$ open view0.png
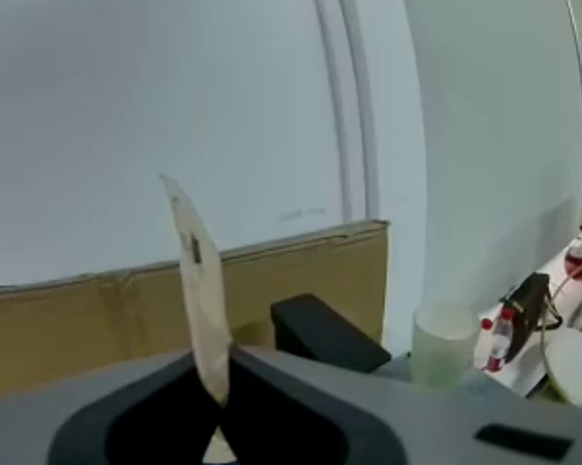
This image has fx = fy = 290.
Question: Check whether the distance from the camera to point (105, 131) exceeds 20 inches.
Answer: no

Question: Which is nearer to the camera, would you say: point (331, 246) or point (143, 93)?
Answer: point (143, 93)

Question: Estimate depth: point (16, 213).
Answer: 8.3 inches

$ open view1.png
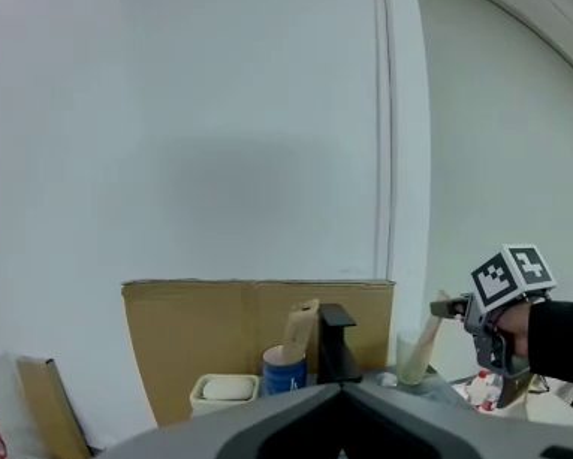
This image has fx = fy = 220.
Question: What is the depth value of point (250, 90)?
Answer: 19.8 inches

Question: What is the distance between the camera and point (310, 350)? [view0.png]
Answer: 7.8 inches

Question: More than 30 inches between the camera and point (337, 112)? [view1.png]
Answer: no

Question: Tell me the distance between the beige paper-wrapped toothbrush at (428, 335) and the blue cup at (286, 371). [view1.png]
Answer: 10.3 inches

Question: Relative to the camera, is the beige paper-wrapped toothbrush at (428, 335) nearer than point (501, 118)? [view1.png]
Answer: yes

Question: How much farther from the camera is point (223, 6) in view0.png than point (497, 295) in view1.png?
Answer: 2.9 inches

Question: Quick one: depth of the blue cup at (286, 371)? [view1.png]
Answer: 12.2 inches

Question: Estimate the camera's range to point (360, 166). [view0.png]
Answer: 14.2 inches

